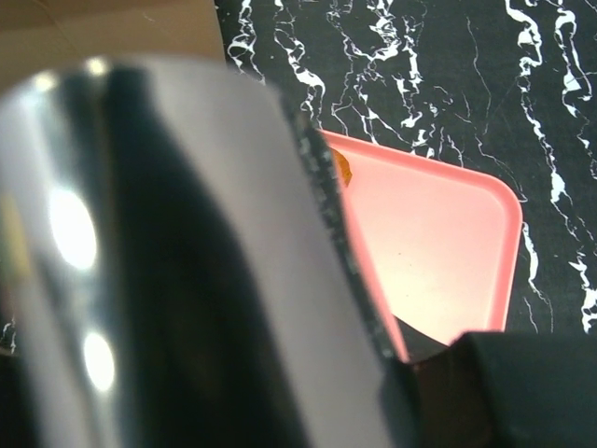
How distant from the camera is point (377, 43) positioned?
39.6 centimetres

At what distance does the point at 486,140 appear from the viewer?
36.2cm

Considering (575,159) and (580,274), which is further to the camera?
(575,159)

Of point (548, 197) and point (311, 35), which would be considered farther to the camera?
point (311, 35)

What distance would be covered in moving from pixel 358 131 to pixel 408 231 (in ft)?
0.334

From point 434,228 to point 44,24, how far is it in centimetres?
32.6

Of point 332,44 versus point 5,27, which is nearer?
point 5,27

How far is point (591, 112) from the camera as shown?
1.210 feet

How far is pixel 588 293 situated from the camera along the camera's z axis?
32.0 cm

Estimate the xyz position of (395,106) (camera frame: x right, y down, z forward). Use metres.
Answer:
(0.090, -0.108, 0.374)

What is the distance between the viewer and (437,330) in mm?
311

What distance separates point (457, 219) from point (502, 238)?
3.8 centimetres

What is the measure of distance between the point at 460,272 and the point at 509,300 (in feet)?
0.143

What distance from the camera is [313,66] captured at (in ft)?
1.276

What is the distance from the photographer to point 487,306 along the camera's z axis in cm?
31.5

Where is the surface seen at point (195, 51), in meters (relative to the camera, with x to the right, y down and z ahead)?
(-0.084, -0.140, 0.328)

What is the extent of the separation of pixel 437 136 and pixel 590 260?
0.161m

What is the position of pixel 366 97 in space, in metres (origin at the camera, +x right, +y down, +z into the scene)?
(0.063, -0.118, 0.378)

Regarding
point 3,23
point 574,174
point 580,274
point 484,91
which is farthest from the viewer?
point 484,91

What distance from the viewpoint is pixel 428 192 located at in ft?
1.131

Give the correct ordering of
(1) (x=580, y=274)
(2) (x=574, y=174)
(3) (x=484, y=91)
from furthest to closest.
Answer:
(3) (x=484, y=91)
(2) (x=574, y=174)
(1) (x=580, y=274)

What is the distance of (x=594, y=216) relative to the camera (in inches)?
13.35

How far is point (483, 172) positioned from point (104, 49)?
325 millimetres
